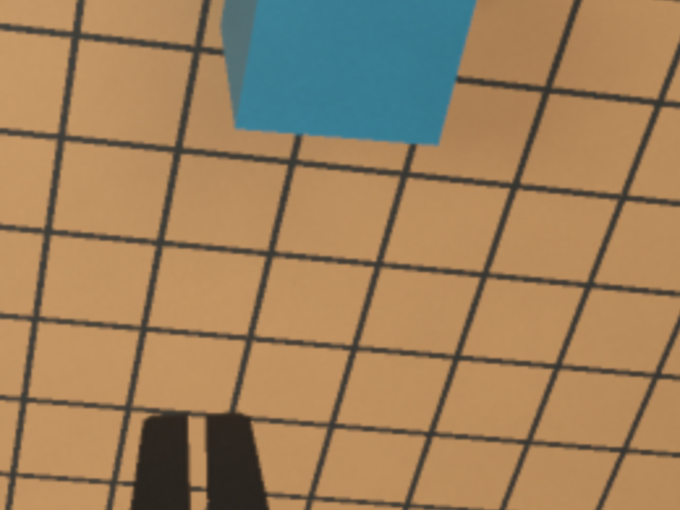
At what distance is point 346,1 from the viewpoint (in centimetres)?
22.0

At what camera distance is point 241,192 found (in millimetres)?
276

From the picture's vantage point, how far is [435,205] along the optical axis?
0.284 m

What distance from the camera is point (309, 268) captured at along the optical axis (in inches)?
11.36

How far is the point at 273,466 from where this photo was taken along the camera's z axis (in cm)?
31.9
